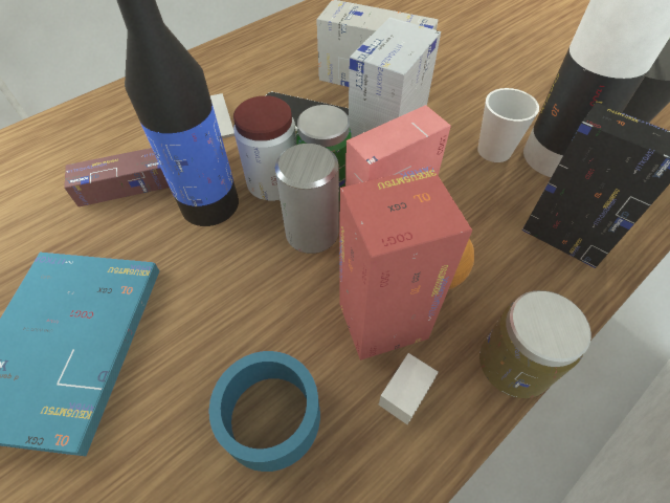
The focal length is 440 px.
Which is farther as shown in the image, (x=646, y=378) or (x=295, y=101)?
(x=646, y=378)

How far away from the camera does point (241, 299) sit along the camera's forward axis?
0.504 meters

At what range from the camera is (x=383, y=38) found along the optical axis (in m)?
0.514

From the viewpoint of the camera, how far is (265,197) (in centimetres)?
57.7

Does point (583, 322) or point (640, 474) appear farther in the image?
point (640, 474)

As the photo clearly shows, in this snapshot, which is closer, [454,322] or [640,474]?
[454,322]

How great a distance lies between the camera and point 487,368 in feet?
1.431

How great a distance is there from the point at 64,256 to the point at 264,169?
25.5 centimetres

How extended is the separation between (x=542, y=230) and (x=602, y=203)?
82mm

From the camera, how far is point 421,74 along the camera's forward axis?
1.726ft

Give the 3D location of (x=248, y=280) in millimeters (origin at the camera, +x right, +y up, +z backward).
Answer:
(-101, -34, -518)

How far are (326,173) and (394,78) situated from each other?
13.8 cm

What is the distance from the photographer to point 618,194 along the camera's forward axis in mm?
443

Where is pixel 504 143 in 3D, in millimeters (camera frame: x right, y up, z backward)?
(226, 145, -591)

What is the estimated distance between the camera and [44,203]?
58.8 centimetres

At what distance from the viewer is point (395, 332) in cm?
42.9

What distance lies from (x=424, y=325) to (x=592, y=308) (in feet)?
0.677
